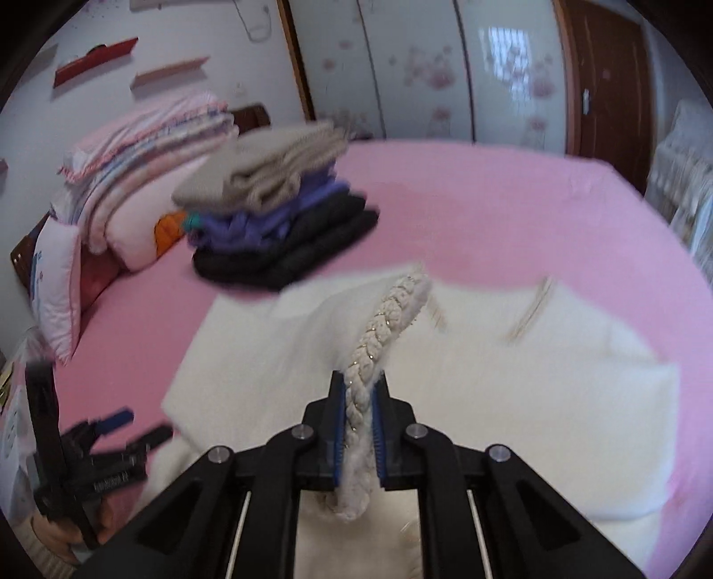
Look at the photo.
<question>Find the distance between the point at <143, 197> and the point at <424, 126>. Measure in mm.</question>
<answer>1870 millimetres</answer>
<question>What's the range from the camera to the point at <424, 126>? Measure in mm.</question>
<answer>1662 millimetres</answer>
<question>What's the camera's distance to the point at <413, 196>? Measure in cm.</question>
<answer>62.7 centimetres</answer>
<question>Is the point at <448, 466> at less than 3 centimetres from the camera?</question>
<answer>No</answer>
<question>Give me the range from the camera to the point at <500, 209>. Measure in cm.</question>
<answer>51.3 centimetres</answer>
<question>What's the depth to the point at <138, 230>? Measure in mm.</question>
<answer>579 millimetres</answer>
